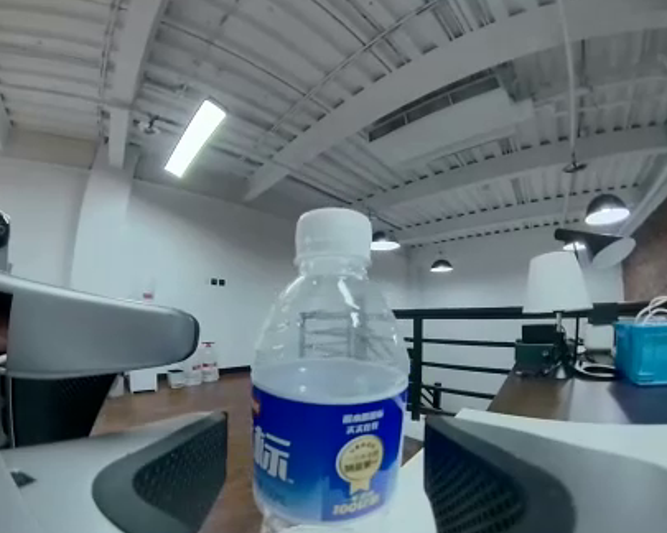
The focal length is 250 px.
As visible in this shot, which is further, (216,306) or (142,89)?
(216,306)

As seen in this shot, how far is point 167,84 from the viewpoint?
1707 mm

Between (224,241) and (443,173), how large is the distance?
3.134 metres

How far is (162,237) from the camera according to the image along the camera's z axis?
107.05 inches

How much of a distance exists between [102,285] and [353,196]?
368.8 cm

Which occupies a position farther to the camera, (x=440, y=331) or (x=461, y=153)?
(x=440, y=331)

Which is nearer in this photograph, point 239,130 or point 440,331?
point 239,130

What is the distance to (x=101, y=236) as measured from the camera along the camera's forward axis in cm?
217.4

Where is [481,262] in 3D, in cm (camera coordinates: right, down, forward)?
(305.6, -13.2, 473.6)

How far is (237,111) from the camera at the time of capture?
2.173 m

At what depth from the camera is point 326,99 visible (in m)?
2.120

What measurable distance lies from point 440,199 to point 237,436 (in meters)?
4.226

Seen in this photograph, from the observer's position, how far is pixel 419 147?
7.537 feet

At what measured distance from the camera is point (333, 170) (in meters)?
3.314

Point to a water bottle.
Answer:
(326,451)

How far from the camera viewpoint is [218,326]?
3.078 meters

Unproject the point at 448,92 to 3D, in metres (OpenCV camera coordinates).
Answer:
(0.970, -1.491, 1.816)

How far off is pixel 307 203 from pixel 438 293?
3400mm
